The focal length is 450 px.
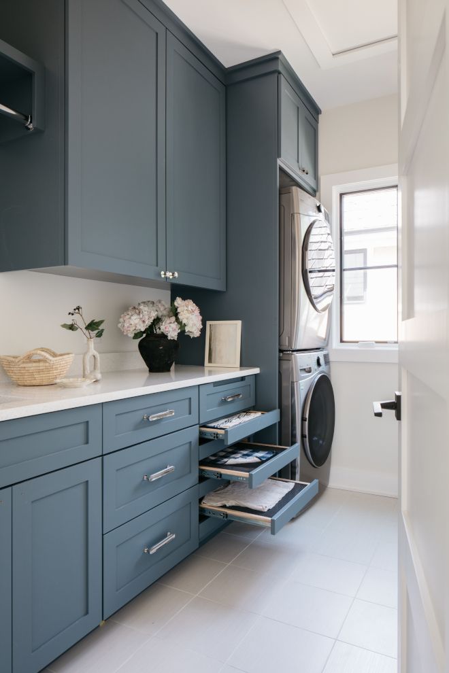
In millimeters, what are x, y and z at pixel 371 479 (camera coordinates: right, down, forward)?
(981, 953, 2986)

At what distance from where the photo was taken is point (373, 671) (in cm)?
140

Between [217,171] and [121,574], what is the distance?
82.7 inches

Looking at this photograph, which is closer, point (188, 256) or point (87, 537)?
point (87, 537)

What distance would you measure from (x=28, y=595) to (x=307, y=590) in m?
1.12

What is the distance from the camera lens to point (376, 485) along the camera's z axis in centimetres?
297

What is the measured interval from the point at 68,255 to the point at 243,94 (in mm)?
1678

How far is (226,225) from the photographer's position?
2.70 metres

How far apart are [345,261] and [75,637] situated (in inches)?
104

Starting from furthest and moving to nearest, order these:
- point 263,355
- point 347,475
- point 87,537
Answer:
1. point 347,475
2. point 263,355
3. point 87,537

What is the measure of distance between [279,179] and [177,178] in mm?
831

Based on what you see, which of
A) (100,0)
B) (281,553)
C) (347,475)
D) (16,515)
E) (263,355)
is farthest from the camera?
(347,475)

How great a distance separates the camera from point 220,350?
2.67m

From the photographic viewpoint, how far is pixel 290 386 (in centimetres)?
254

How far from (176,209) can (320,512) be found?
6.20 ft

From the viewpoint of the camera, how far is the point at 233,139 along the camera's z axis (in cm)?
269

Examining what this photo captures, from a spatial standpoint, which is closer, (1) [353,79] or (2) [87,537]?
(2) [87,537]

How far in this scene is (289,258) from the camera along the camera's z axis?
100 inches

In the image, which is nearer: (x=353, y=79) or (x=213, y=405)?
(x=213, y=405)

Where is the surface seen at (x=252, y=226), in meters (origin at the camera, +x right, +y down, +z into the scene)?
(0.16, -0.64, 2.61)

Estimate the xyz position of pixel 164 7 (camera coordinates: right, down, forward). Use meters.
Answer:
(-0.28, -1.53, 2.08)

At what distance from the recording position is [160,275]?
212 centimetres

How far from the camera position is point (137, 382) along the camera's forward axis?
183 cm
